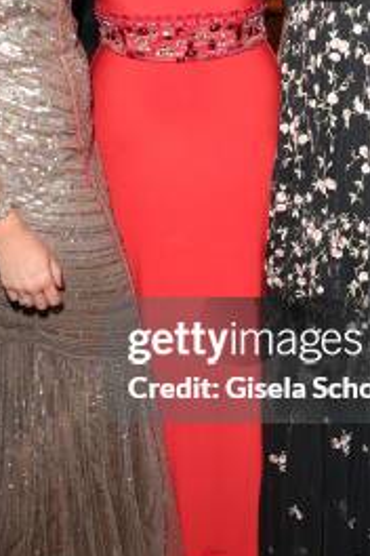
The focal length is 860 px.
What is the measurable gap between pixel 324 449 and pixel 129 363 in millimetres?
461

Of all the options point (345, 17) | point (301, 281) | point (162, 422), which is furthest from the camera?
point (162, 422)

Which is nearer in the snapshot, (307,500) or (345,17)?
(345,17)

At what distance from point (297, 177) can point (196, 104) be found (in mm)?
284

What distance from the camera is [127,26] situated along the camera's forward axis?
69.2 inches

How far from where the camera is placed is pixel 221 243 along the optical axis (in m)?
1.93

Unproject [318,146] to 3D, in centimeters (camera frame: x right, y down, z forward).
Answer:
(25, -25, 161)

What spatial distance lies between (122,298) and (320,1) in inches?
30.4

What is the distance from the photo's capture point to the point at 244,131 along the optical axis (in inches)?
72.1

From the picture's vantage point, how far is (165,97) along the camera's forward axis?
1.79 meters

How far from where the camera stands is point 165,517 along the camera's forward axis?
2.14 m

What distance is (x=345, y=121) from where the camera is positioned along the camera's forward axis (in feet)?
5.04

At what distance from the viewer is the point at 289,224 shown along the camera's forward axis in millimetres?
1727

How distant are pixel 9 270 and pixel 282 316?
0.56m

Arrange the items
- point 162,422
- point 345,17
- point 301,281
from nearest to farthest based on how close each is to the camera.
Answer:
point 345,17
point 301,281
point 162,422

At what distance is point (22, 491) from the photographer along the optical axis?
2.02m

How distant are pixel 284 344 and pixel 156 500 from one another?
555 mm

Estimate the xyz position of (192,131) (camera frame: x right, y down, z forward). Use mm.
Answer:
(16, -313, 1812)

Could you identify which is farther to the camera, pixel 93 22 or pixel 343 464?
pixel 93 22

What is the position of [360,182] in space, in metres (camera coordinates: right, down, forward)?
(0.32, -0.18, 1.56)

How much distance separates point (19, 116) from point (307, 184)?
0.57 meters

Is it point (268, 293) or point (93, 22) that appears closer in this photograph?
point (268, 293)

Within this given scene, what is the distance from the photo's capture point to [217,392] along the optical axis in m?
2.08
